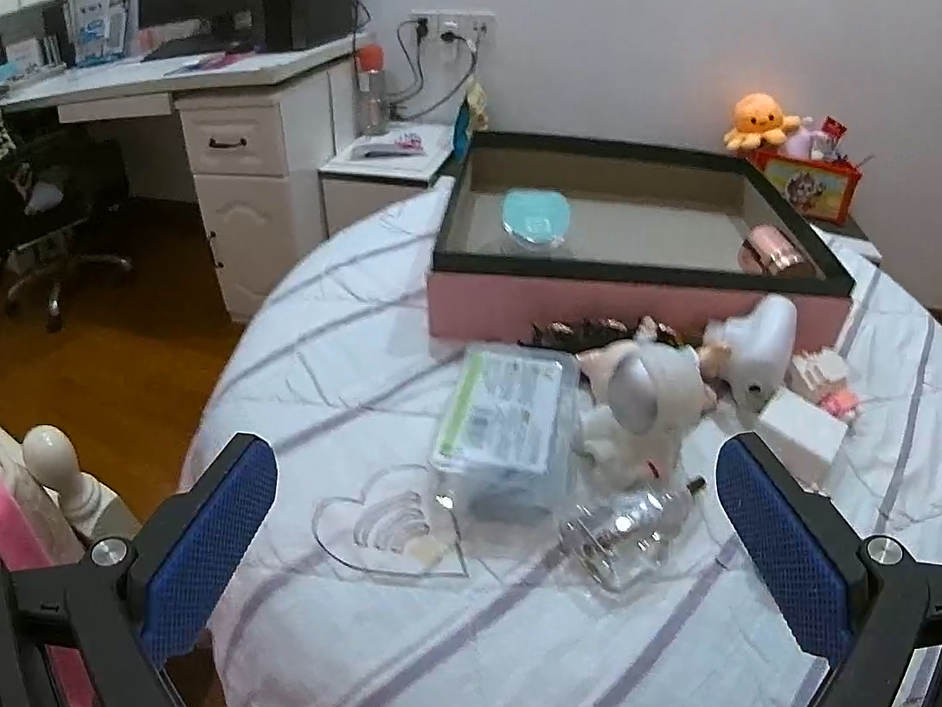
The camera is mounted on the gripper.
1. How long do you think the white figurine located at 660,395 is? In m, please.
about 0.070 m
2. I'm trying to figure out if the striped cloth or the white figurine located at 660,395 is closer to the camera. Which?
the striped cloth
